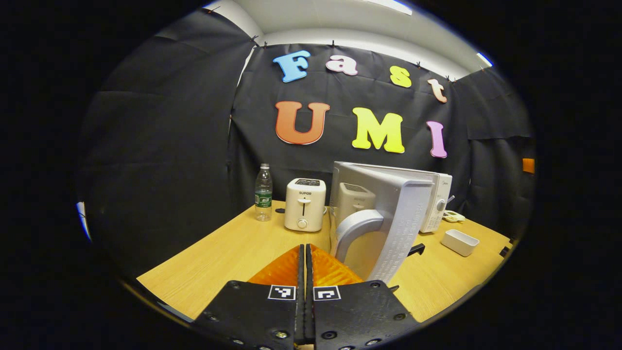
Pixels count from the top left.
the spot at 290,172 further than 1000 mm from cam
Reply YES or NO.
NO.
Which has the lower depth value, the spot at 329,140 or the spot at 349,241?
The spot at 349,241.
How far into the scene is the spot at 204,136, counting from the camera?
607 mm.
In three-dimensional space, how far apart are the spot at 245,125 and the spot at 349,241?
848 mm.
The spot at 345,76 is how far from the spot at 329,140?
529 mm.
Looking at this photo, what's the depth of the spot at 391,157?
807 mm.
